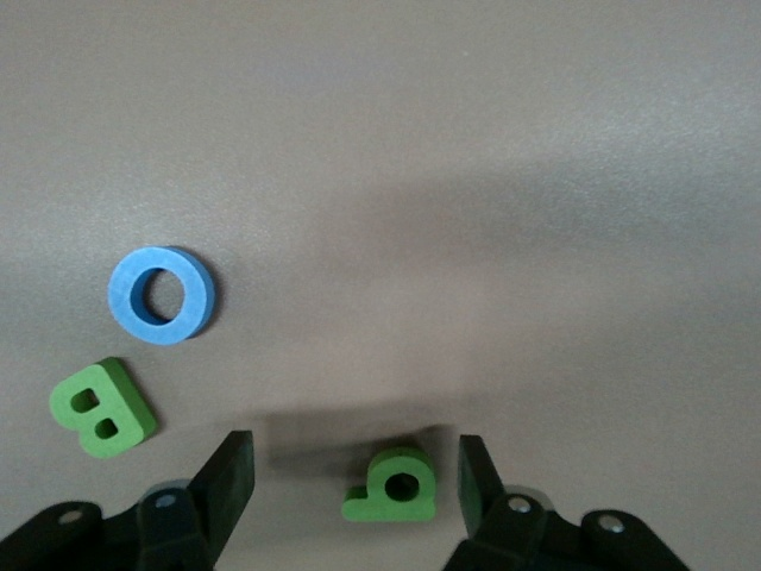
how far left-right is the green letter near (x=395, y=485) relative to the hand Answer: Maybe 1.4cm right.
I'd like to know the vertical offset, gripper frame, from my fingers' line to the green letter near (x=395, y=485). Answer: Jog 0.6cm down.
